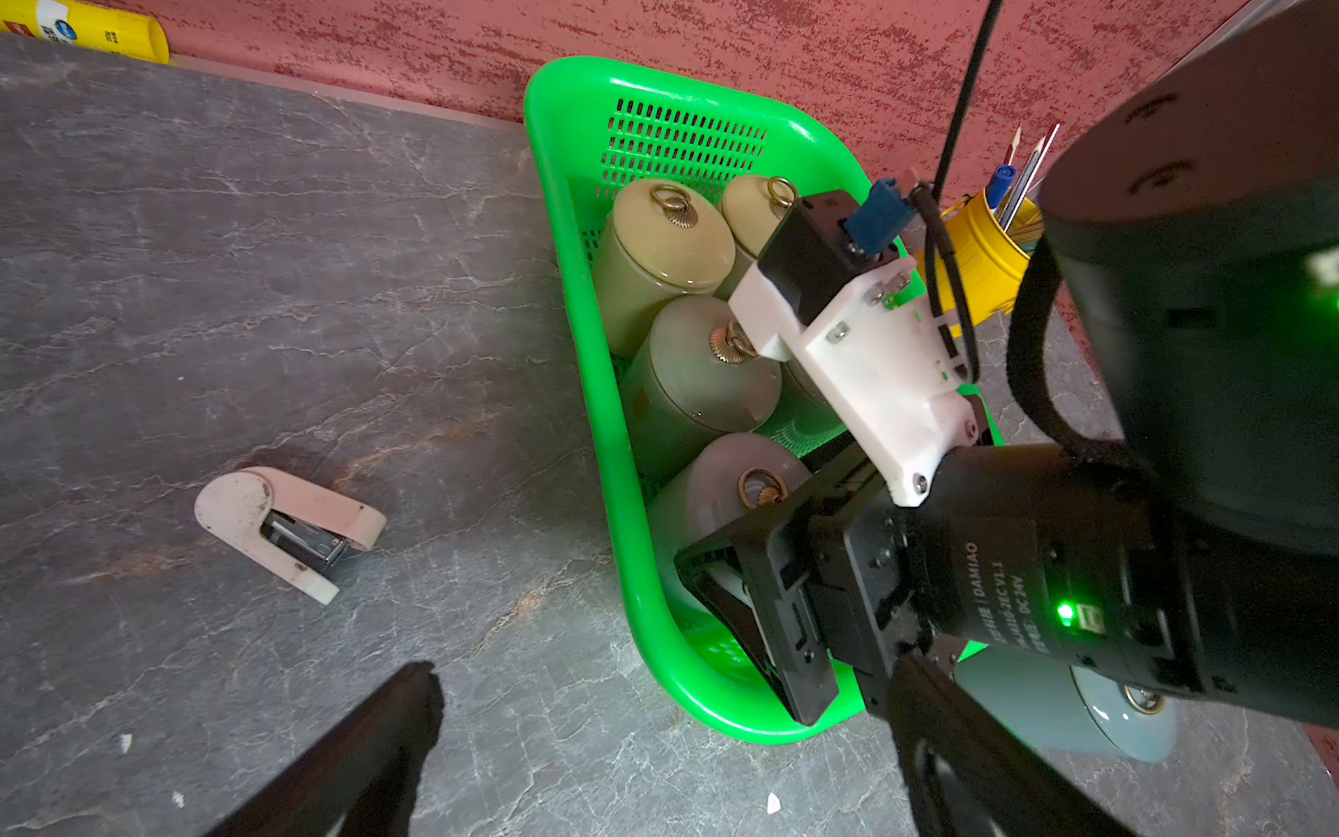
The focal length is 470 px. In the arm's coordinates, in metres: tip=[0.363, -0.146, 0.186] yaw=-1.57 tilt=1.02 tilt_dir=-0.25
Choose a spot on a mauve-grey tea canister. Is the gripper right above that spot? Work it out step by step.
Mauve-grey tea canister: at (725, 478)
Where the gripper would land: (535, 687)
Error right in the image: about 0.063 m
Error up in the image: about 0.081 m
Image right, in the arm's axes = (cos(yaw), sin(yaw)) = (cos(-1.57), sin(-1.57)) = (0.001, -1.000)
Image up, in the arm's axes = (-sin(yaw), cos(yaw)) = (1.000, 0.001)
Move = error right * image right + error up * image up = 0.063 * (0.001, -1.000) + 0.081 * (1.000, 0.001) = (0.081, -0.063) m
New position = tip + move = (0.363, -0.146) + (0.081, -0.063) = (0.444, -0.209) m
Distance to move = sqrt(0.081^2 + (-0.063)^2) = 0.103 m
Lined up (within 0.02 m)? 0.103 >= 0.02, so no
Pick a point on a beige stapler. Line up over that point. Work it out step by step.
Beige stapler: at (290, 529)
Where the gripper would land: (535, 687)
Error right in the image: about -0.120 m
Error up in the image: about 0.059 m
Image right, in the arm's axes = (cos(yaw), sin(yaw)) = (cos(-1.57), sin(-1.57)) = (0.001, -1.000)
Image up, in the arm's axes = (-sin(yaw), cos(yaw)) = (1.000, 0.001)
Move = error right * image right + error up * image up = -0.120 * (0.001, -1.000) + 0.059 * (1.000, 0.001) = (0.059, 0.120) m
New position = tip + move = (0.363, -0.146) + (0.059, 0.120) = (0.422, -0.026) m
Distance to move = sqrt(0.059^2 + 0.120^2) = 0.134 m
Already lined up (within 0.02 m)? 0.134 >= 0.02, so no
